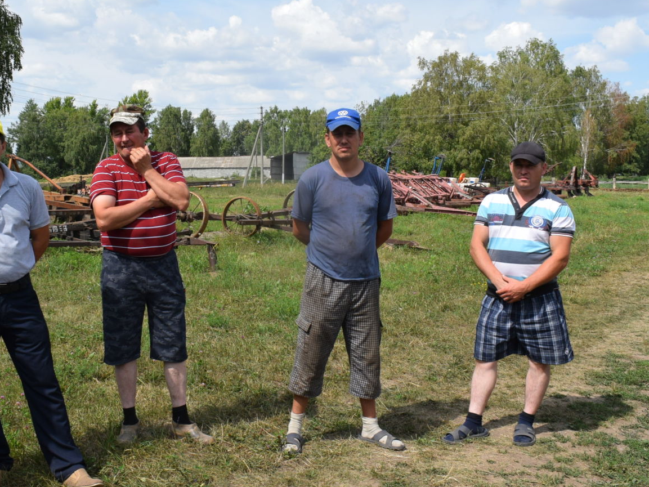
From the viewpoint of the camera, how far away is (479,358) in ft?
14.7

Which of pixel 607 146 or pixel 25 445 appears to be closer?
pixel 25 445

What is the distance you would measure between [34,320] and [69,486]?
0.82 metres

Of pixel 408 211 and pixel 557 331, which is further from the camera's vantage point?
pixel 408 211

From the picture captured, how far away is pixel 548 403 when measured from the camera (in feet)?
17.2

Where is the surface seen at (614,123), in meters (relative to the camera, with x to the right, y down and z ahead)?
(25.76, -10.82, 64.58)

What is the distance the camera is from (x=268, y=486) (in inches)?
143

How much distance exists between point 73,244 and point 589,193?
2807cm

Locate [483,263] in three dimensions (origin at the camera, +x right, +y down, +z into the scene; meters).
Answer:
(0.97, 0.12, 4.41)

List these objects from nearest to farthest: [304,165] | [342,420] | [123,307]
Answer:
[123,307], [342,420], [304,165]

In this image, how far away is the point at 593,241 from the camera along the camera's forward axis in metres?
14.5

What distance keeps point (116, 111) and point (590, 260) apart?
32.6 feet

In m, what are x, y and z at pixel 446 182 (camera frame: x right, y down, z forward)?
(3.91, -2.01, 23.05)

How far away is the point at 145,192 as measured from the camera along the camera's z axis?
3796 millimetres

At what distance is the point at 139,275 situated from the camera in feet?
12.5

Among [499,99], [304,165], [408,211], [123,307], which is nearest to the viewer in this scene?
[123,307]

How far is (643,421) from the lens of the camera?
192 inches

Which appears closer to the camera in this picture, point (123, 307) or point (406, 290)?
point (123, 307)

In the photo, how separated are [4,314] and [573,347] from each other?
552 centimetres

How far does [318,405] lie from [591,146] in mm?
62729

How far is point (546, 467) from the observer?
160 inches

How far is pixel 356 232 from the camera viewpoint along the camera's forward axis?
4.00 m

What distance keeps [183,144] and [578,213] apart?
60877 mm
